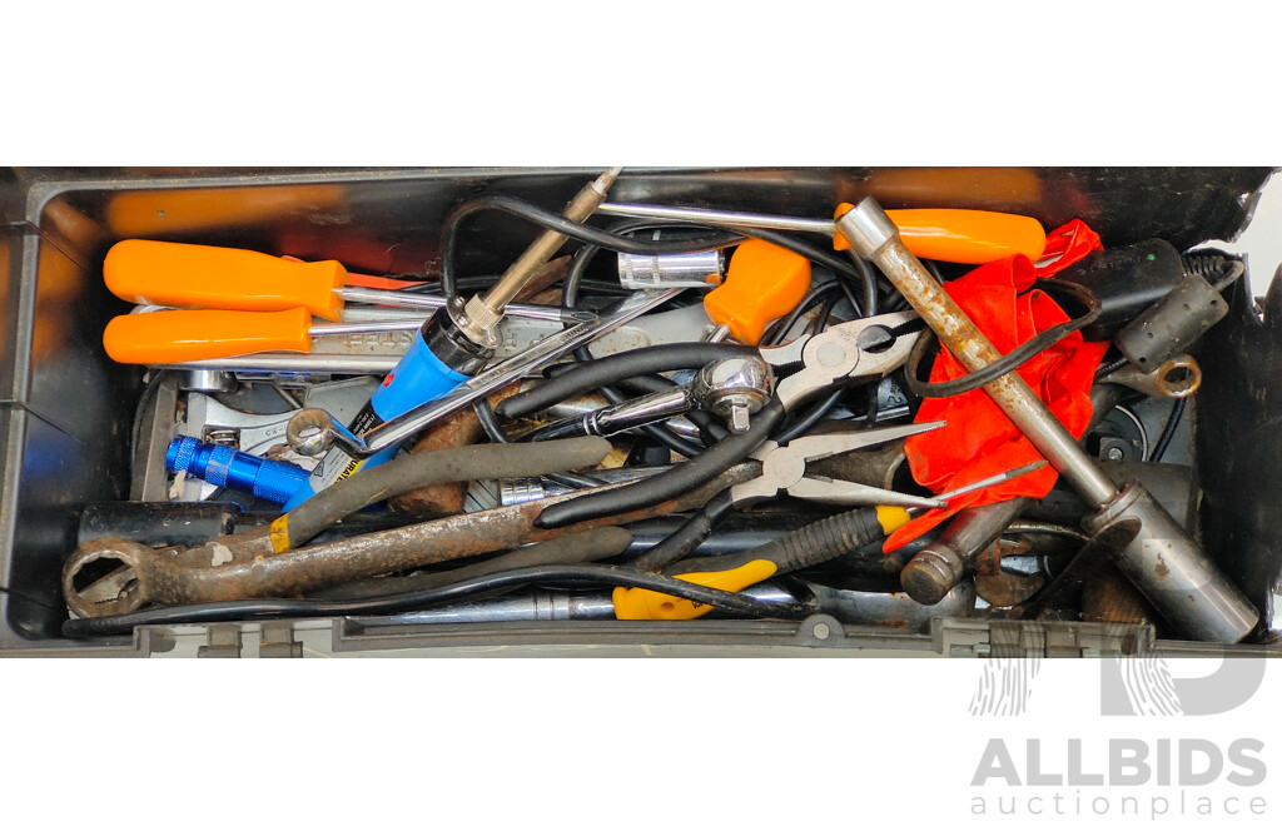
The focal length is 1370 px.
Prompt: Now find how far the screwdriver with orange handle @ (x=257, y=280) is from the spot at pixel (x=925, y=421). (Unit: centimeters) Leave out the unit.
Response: 31.8

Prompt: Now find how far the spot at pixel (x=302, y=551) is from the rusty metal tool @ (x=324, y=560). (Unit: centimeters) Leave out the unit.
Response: 1.1

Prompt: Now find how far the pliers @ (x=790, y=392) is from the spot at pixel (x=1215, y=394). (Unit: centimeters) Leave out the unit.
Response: 21.2

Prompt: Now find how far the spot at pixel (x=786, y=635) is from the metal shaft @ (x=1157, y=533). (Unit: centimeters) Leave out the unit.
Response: 17.9

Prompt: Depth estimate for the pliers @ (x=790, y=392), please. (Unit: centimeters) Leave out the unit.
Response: 62.2

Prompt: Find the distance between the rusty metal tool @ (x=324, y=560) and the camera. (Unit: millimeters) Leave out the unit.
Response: 603

